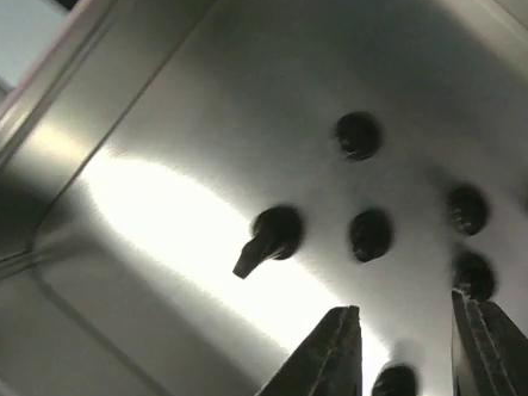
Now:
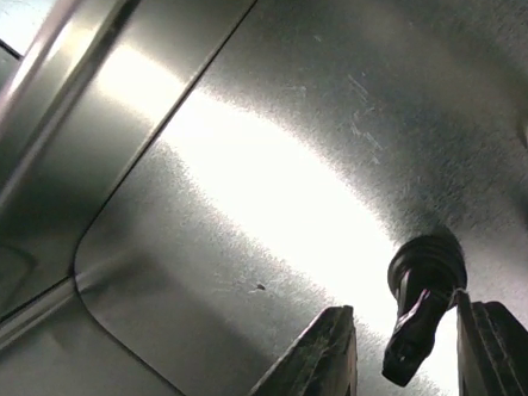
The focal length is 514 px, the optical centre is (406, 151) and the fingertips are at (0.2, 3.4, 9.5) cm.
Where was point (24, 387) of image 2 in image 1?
out of view
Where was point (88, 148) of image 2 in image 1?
[32, 174]
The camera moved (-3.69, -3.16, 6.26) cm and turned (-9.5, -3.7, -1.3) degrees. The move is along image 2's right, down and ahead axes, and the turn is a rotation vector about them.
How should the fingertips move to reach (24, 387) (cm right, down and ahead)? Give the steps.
In image 1: out of view, so can't triangulate
Depth by eye ≈ 11.1 cm
Right of the camera ≈ -8.4 cm
Down from the camera ≈ 5.2 cm
Offset = (right, down, depth) - fingertips = (-8.4, 5.2, 11.1) - (0.2, 3.4, 9.5) = (-8.6, 1.8, 1.6) cm
Between the fingers? no
